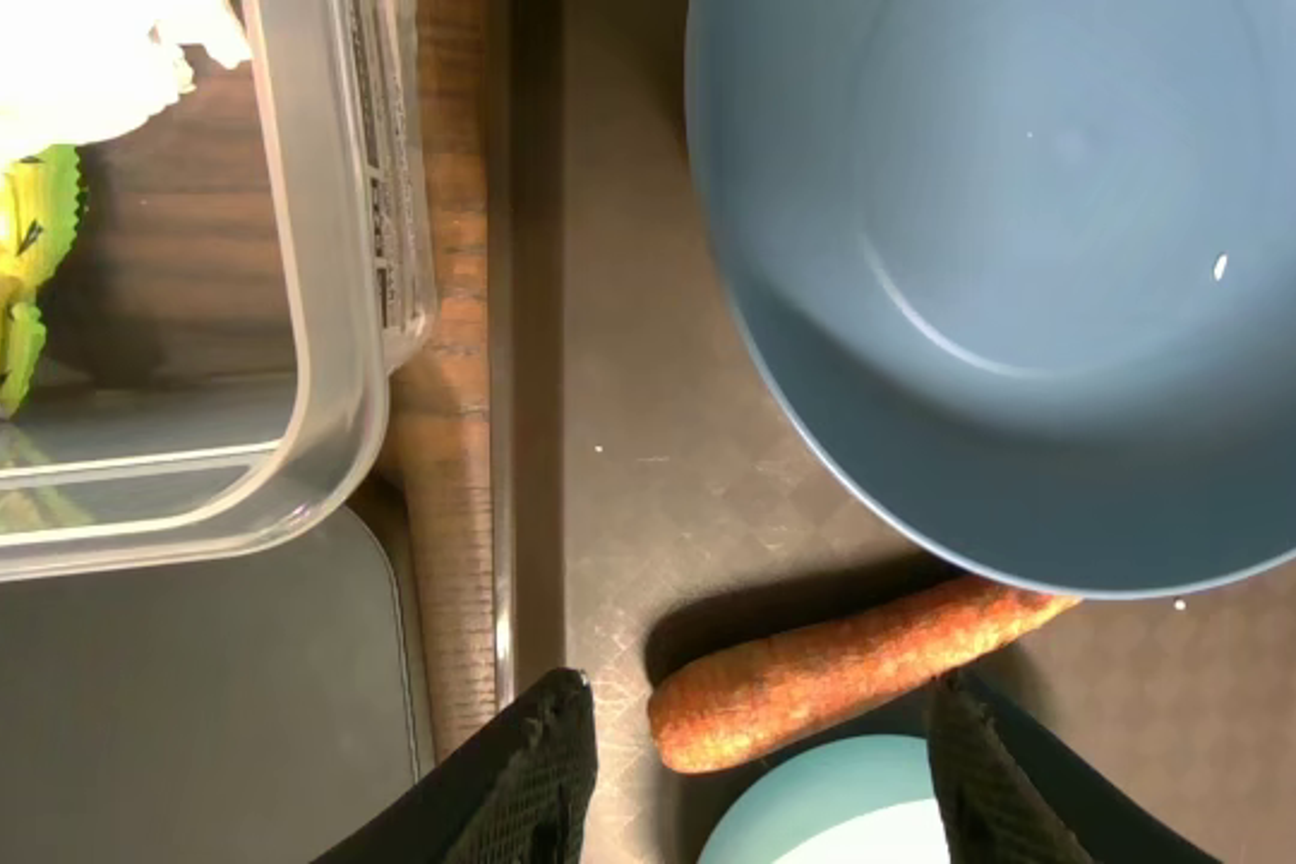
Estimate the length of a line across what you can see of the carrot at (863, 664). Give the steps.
True span ≈ 2.2 cm
Endpoints: (845, 617), (878, 704)
Apparent span = √((878 - 845)² + (704 - 617)²) = 93 px
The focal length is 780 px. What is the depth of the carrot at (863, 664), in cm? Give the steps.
Distance from the camera = focal length × true span / apparent span = 780 × 2.2 / 93 = 18.5 cm
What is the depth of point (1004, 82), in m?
0.190
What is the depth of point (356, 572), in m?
0.186
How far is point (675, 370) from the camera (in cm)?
19.1
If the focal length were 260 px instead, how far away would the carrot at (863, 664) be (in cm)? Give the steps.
Distance from the camera = focal length × true span / apparent span = 260 × 2.2 / 93 = 6.2 cm
